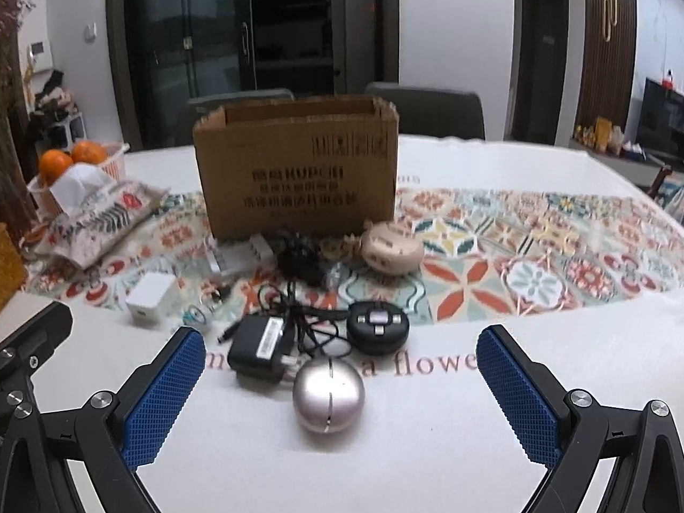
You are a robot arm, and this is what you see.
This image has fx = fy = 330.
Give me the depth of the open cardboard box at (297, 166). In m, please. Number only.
0.349
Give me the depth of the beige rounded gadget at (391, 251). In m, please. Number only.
0.331
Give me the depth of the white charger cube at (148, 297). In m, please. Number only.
0.290
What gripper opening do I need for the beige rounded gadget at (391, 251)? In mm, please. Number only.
69
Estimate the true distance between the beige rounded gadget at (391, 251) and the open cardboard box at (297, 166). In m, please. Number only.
0.135
